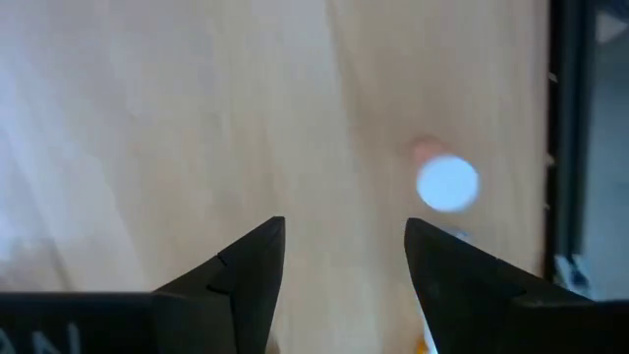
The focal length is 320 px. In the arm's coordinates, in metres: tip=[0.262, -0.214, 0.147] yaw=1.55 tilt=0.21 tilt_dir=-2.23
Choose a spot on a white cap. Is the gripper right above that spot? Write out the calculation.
White cap: at (448, 181)
Going straight down, the gripper lands at: (360, 170)
Gap right in the picture ≈ 0.043 m
Gap up in the picture ≈ 0.009 m, after correcting for the viewing angle (in raw pixels, the point is below the landing spot)
Picture right, in the arm's axes = (cos(yaw), sin(yaw)) = (cos(1.55), sin(1.55)) = (0.021, 1.000)
Picture up, in the arm's axes = (-sin(yaw), cos(yaw)) = (-1.000, 0.021)
Move = gap right × picture right + gap up × picture up = 0.043 × (0.021, 1.000) + 0.009 × (-1.000, 0.021) = (-0.008, 0.043) m
Target = tip + move = (0.262, -0.214) + (-0.008, 0.043) = (0.254, -0.171) m
Distance to move = √((-0.008)² + 0.043²) = 0.044 m
Lined up (within 0.02 m)? 0.044 ≥ 0.02, so no
